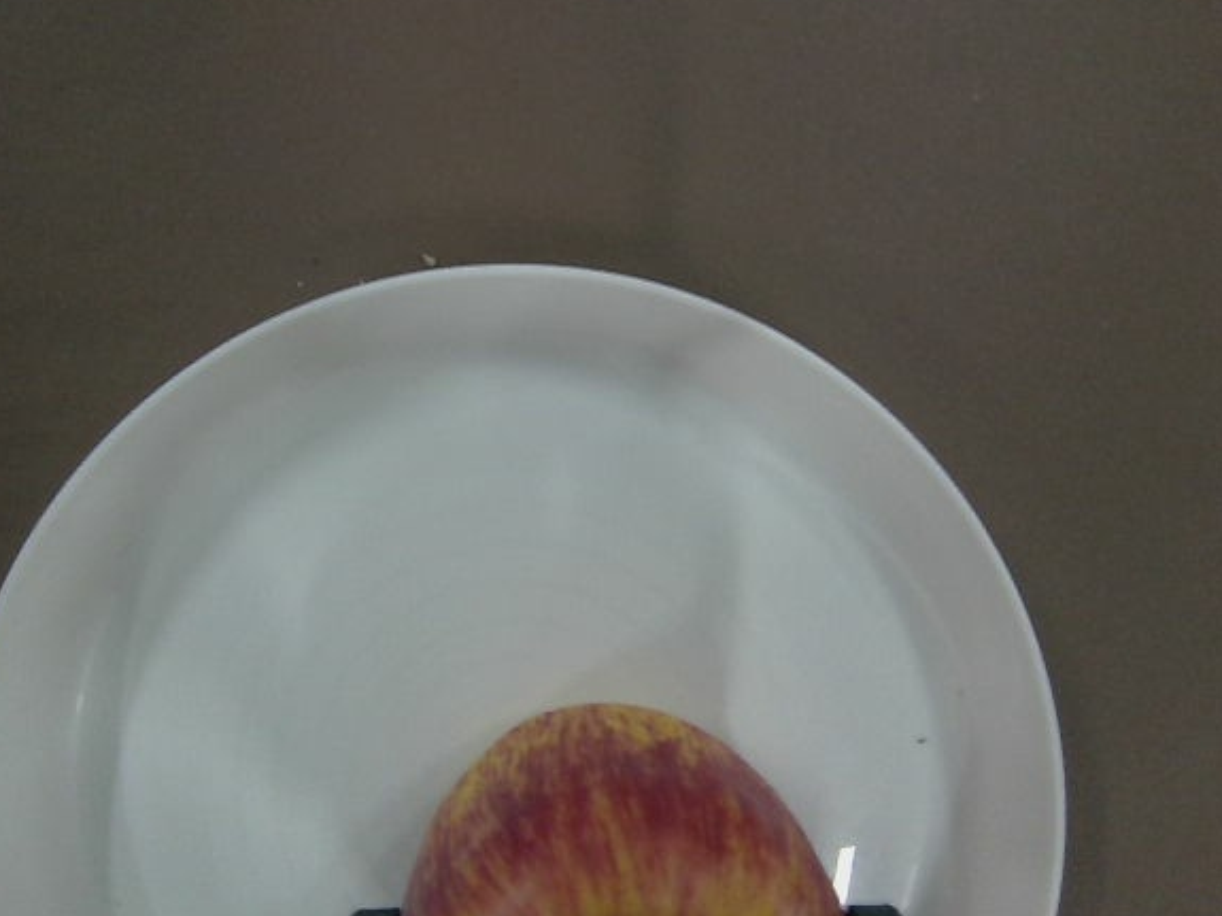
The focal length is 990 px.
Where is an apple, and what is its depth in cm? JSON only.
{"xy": [602, 812], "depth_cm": 14.1}
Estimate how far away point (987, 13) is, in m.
0.189
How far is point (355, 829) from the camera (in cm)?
17.9
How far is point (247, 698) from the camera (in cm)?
17.8
